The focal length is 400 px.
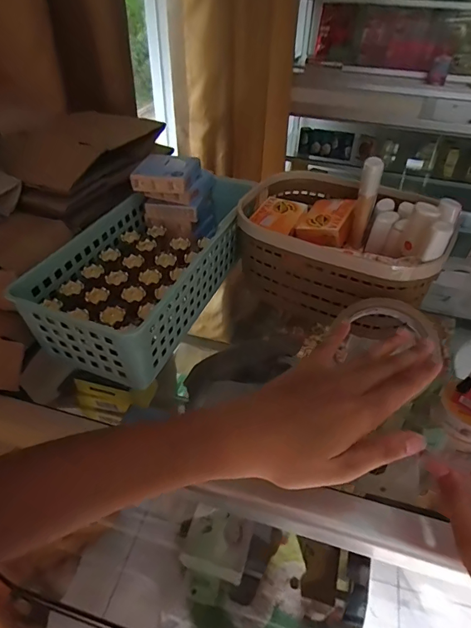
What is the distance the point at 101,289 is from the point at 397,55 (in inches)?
64.25

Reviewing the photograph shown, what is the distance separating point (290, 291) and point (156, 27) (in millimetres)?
1030

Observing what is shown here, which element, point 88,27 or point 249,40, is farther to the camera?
point 249,40

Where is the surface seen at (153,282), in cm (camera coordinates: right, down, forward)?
(-8.1, -3.1, 40.0)

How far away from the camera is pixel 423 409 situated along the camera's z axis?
0.562 metres

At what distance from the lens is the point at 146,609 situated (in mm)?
1106

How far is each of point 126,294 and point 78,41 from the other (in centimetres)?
44.0

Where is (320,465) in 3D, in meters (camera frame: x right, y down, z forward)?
(0.052, 0.093, 0.248)

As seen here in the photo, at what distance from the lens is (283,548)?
1.143 meters

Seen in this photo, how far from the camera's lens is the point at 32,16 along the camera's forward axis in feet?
1.754

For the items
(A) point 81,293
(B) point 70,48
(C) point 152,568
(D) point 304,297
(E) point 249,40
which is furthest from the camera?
(C) point 152,568

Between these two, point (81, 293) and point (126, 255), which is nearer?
point (81, 293)

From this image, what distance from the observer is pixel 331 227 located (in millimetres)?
441

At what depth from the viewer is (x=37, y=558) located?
1.104m

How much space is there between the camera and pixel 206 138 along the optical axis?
41.04 inches

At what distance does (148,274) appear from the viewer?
16.09 inches

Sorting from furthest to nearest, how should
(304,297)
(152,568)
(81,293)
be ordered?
1. (152,568)
2. (304,297)
3. (81,293)

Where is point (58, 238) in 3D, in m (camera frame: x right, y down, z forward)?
(-0.187, -0.080, 0.424)

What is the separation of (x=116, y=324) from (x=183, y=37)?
2.744ft

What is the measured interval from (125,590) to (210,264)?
112.8cm

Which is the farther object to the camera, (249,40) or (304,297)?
(249,40)

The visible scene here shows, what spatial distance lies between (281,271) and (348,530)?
0.792 feet

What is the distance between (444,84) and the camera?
1422 mm
